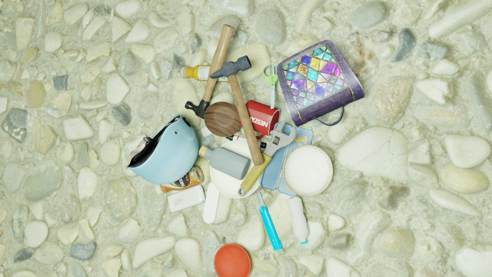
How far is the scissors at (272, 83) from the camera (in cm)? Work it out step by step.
Opposite edges: (269, 65), (273, 108)
Actual size parallel to the image plane: about 13.5 cm
Apparent size = sqrt((273 - 269)^2 + (108 - 65)^2) = 43 px
Focal length: about 350 px
Depth = focal length * actual size / apparent size = 350 * 13.5 / 43 = 109.9 cm
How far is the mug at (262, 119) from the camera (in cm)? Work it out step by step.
Opposite edges: (258, 102), (258, 139)
Actual size parallel to the image plane: about 11.5 cm
Apparent size = 139 - 102 = 37 px
Depth = focal length * actual size / apparent size = 350 * 11.5 / 37 = 108.8 cm
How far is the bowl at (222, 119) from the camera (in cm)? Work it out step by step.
Opposite edges: (204, 119), (240, 119)
Actual size parallel to the image plane: about 11.3 cm
Apparent size = 240 - 204 = 36 px
Depth = focal length * actual size / apparent size = 350 * 11.3 / 36 = 109.9 cm
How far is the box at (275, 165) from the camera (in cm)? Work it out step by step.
Opposite edges: (300, 127), (281, 192)
Actual size parallel to the image plane: about 20.6 cm
Apparent size = sqrt((300 - 281)^2 + (192 - 127)^2) = 68 px
Depth = focal length * actual size / apparent size = 350 * 20.6 / 68 = 106.0 cm
